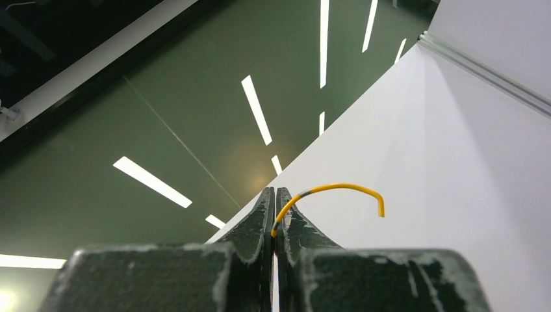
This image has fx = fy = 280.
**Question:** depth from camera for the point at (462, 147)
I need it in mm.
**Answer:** 764

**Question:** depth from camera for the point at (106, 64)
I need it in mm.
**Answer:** 1106

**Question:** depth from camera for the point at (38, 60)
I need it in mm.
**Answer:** 1026

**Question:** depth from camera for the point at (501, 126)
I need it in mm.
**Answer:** 769

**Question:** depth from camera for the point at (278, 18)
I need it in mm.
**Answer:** 1205

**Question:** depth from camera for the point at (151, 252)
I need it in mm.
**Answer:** 33

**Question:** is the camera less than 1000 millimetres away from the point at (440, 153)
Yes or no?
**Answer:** yes

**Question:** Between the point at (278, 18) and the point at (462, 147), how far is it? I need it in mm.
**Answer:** 881

